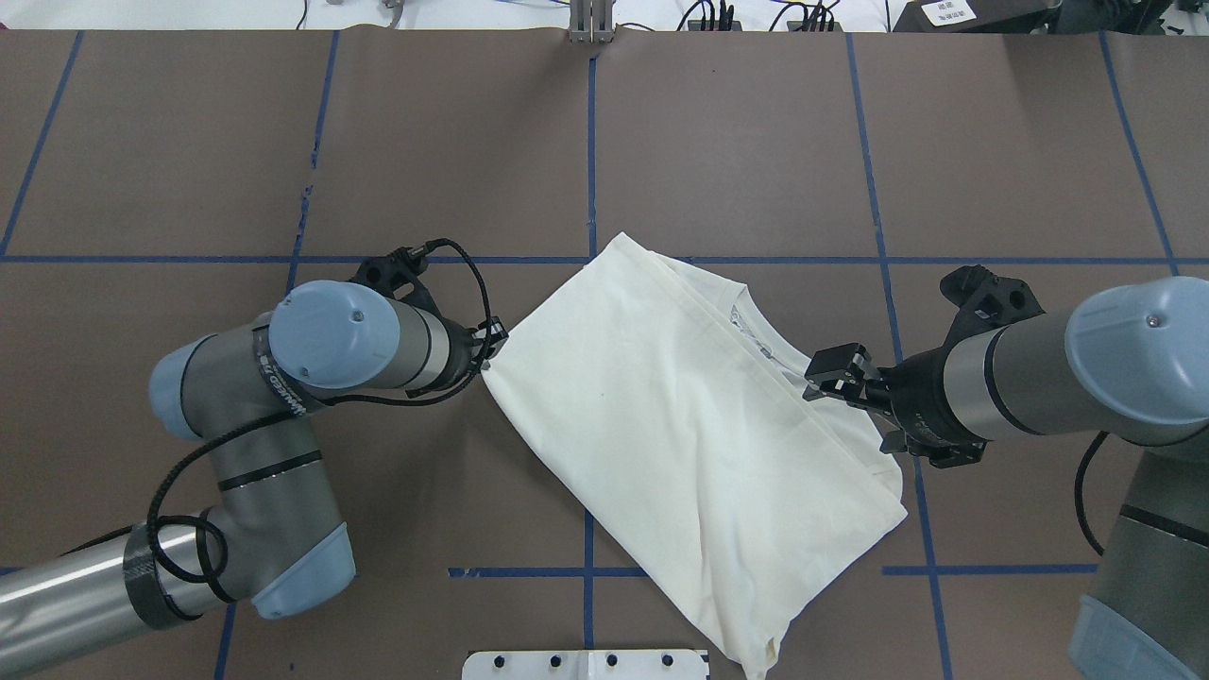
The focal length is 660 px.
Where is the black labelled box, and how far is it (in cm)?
(922, 16), 111.8 cm
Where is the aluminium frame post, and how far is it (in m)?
(589, 21), 0.995 m
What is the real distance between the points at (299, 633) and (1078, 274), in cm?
107.8
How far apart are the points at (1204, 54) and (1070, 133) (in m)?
0.29
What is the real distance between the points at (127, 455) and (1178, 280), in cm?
99.9
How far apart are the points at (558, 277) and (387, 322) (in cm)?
42.4
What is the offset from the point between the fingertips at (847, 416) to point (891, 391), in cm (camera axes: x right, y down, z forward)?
-0.9, -3.3, -11.8
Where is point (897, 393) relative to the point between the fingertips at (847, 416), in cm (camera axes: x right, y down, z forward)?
-0.8, -3.2, -12.9
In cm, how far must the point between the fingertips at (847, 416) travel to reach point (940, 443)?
13.9
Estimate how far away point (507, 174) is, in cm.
94.3
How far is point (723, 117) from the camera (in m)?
0.98
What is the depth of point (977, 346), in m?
0.44
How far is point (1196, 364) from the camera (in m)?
0.32
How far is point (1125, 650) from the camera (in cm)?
38.4
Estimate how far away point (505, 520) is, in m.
0.78
